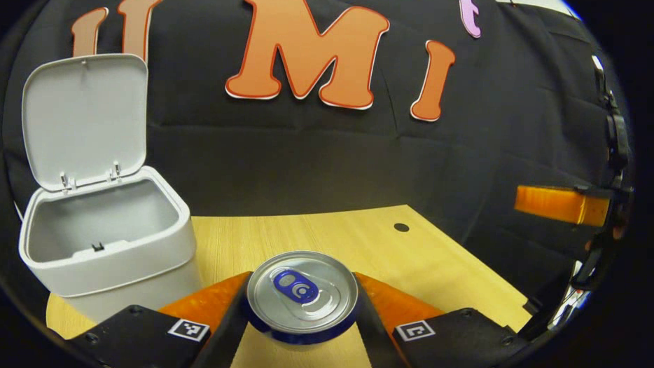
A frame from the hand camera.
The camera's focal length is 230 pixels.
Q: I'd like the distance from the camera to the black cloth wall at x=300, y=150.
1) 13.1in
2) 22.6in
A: 2
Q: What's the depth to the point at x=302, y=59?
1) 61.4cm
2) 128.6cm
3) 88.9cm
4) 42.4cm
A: 4
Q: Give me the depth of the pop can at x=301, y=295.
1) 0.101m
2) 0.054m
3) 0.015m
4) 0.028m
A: 1
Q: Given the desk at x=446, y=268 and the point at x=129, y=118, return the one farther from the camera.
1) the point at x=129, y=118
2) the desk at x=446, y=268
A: 2
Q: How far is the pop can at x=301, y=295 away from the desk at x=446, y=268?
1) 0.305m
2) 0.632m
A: 2
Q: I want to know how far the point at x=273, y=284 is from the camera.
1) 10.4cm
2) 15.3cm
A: 1
